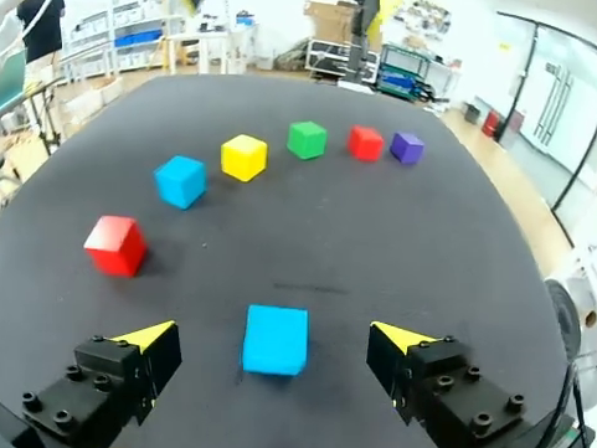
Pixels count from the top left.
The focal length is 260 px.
what depth is the blue cube at pixel (276, 339) at -> 118 millimetres.
what depth is the point at (390, 204) at -> 253 millimetres.
what depth is the point at (274, 397) at -> 121 millimetres.
what depth is the point at (262, 434) at -> 105 millimetres.
what depth is the point at (185, 132) at -> 297 millimetres.
